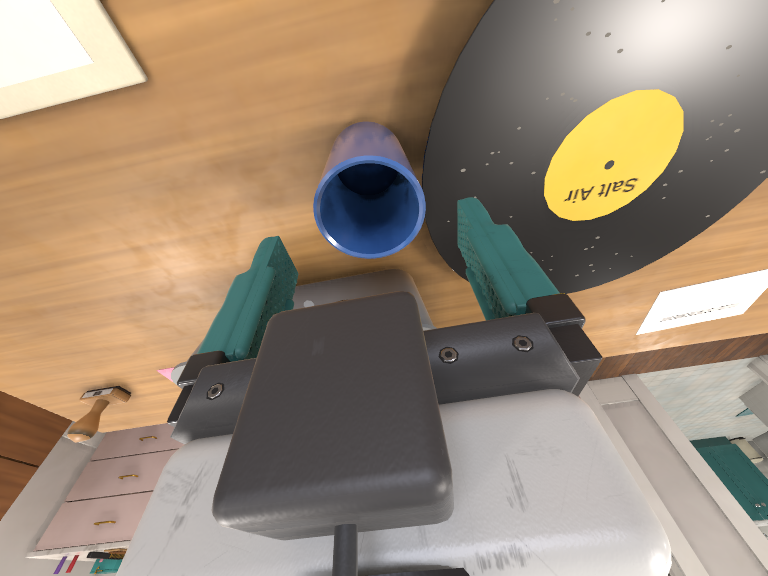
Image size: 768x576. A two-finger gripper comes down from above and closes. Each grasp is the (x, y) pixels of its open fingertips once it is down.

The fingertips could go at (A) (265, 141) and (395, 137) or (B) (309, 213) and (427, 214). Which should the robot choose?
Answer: B

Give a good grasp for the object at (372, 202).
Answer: [[314, 164], [419, 160]]

